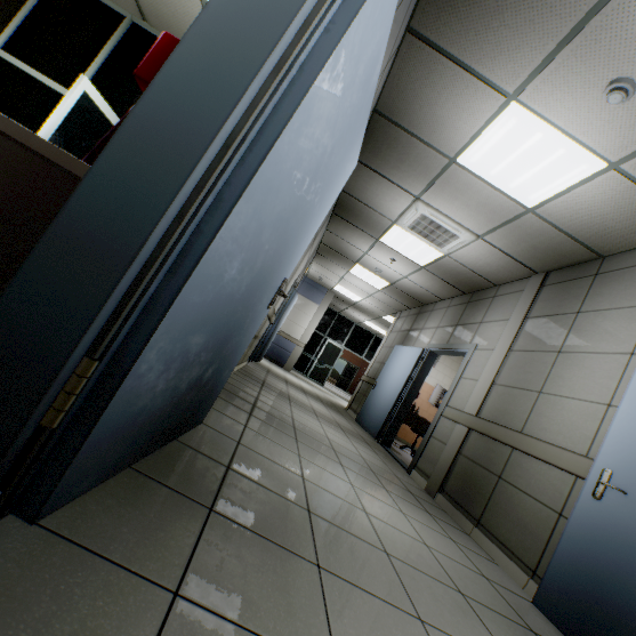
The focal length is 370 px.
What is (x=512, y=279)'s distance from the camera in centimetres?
547

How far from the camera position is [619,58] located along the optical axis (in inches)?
88.2

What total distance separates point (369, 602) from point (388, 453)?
511 centimetres

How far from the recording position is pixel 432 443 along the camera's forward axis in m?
5.20

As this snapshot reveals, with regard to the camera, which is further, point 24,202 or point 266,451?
point 266,451

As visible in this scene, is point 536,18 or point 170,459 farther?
point 536,18

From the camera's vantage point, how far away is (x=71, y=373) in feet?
2.91

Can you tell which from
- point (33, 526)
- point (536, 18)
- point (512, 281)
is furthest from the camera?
point (512, 281)

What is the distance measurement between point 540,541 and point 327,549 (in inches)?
88.5

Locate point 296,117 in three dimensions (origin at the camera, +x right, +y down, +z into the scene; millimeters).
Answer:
(-62, -586, 1068)

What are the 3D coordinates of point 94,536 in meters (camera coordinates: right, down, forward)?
(-0.61, 0.60, 1.02)

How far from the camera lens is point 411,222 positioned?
540 cm

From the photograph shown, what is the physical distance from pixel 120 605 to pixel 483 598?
2.18 m

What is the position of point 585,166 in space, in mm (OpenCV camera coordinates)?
(2275, -1292, 3051)

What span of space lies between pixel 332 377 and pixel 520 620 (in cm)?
4305

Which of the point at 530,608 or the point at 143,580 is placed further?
the point at 530,608

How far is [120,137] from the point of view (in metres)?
0.89

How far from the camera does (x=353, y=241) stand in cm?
758

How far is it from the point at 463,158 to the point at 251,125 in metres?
3.40

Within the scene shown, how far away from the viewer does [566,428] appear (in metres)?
3.23

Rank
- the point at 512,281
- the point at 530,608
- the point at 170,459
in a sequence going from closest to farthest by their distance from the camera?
the point at 170,459
the point at 530,608
the point at 512,281

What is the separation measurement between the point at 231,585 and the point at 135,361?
75cm

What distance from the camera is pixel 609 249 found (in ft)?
12.4
